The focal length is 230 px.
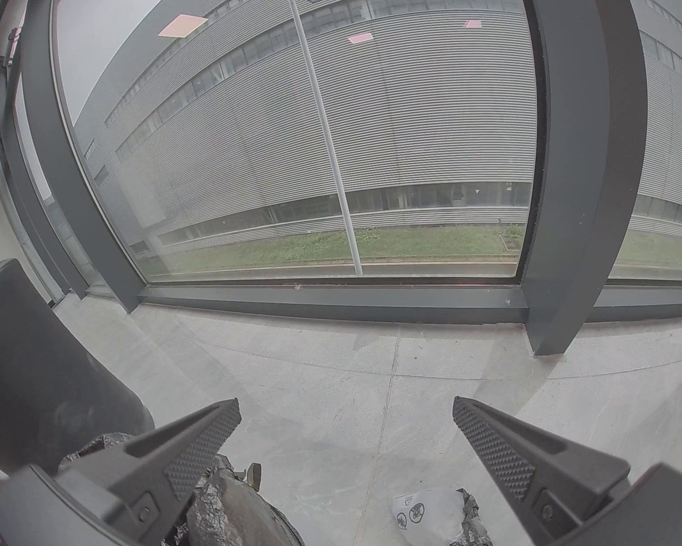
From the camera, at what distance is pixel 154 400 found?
391 mm

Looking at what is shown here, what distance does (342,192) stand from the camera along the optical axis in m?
0.417

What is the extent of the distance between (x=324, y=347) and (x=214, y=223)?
0.427 meters

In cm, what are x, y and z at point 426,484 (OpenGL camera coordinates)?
(11.0, -26.8, -21.0)

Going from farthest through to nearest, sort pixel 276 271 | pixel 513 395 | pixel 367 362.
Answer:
pixel 276 271, pixel 367 362, pixel 513 395

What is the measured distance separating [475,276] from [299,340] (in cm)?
39.1

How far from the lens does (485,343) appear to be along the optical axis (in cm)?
35.4

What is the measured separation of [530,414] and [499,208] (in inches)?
13.15

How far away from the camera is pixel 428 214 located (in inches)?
15.41

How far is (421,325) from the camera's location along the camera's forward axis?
0.426 meters

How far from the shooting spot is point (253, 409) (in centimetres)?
35.4

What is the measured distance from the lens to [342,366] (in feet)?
1.290

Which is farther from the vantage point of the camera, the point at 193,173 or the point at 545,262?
the point at 193,173

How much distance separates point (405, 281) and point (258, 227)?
14.20 inches

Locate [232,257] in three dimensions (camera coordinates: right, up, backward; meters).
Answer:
(-0.304, 0.045, -0.604)

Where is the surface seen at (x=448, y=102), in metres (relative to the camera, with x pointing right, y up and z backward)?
(0.159, 0.257, -0.278)

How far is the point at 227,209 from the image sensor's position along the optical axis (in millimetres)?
515

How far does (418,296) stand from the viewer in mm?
435

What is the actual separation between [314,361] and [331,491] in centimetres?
22.8

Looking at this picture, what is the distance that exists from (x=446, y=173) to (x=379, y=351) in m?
0.332

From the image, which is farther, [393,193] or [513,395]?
[393,193]

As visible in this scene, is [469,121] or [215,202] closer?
[469,121]

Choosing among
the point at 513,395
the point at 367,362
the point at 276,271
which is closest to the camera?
the point at 513,395
